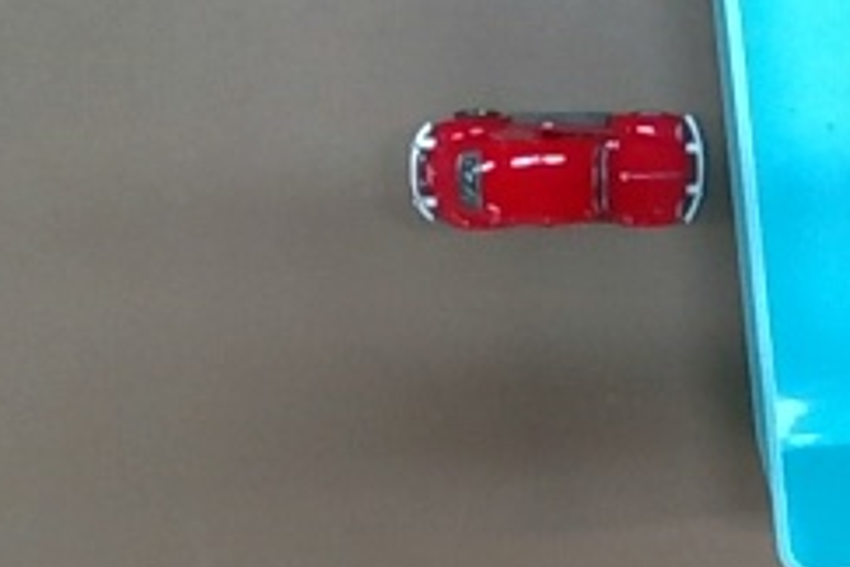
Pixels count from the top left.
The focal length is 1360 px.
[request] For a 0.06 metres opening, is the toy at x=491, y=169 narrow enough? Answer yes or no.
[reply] Yes
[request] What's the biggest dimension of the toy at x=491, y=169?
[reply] 0.117 metres
